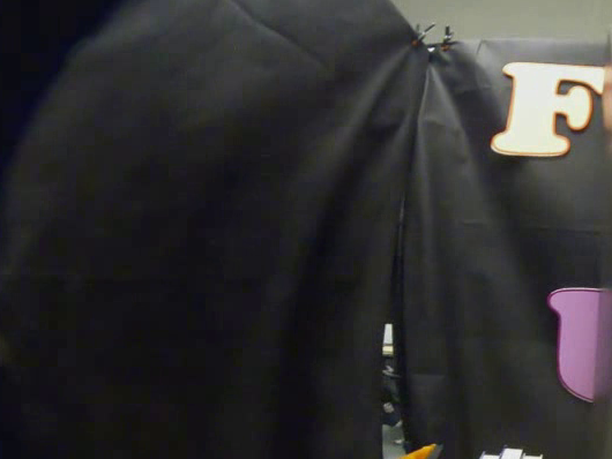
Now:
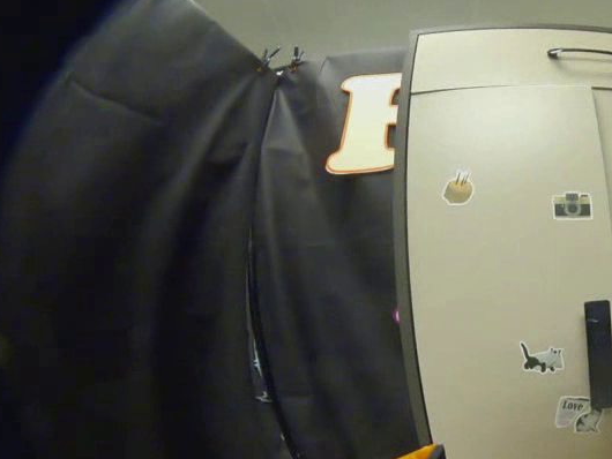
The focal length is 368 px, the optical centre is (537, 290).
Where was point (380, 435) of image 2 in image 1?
[506, 420]
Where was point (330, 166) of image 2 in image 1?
[496, 145]
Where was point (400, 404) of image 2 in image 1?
[536, 390]
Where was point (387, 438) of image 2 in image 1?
[513, 424]
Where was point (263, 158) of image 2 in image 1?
[420, 129]
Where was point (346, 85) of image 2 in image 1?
[509, 70]
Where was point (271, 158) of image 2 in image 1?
[428, 131]
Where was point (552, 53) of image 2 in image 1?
out of view
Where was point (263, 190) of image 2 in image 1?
[418, 162]
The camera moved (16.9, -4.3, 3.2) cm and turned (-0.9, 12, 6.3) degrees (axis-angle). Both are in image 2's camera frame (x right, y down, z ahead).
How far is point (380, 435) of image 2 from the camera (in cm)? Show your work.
Match in image 1: (506, 420)
Lens distortion: too large to triangulate
Estimated depth ~ 74.9 cm
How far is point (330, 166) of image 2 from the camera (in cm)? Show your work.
Match in image 1: (496, 145)
Lens distortion: too large to triangulate
Estimated depth ~ 68.2 cm
